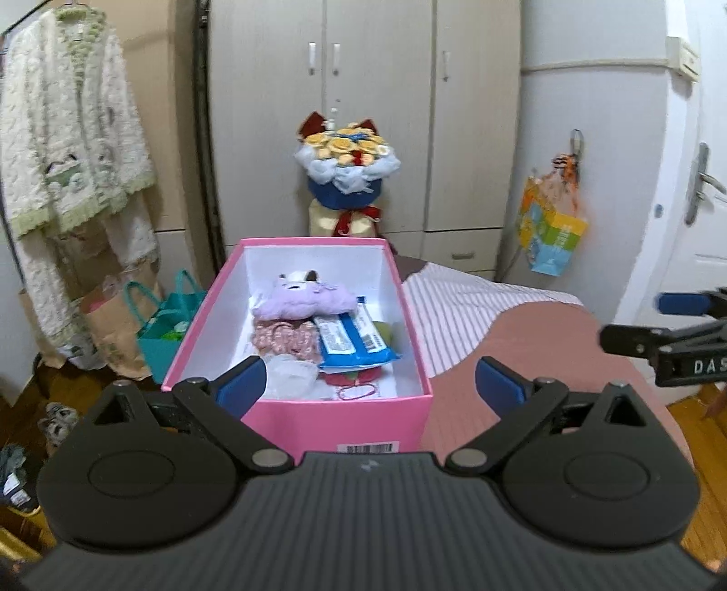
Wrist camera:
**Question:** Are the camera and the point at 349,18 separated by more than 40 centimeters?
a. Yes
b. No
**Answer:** a. Yes

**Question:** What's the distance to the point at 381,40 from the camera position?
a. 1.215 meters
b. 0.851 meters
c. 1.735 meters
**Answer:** b. 0.851 meters

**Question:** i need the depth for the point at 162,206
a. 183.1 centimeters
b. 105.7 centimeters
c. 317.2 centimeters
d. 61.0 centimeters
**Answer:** b. 105.7 centimeters

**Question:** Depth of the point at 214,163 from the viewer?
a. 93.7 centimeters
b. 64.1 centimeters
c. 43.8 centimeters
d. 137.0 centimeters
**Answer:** a. 93.7 centimeters

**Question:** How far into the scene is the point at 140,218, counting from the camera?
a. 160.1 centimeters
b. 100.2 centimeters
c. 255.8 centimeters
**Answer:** b. 100.2 centimeters

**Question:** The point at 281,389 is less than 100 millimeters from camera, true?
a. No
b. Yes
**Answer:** a. No

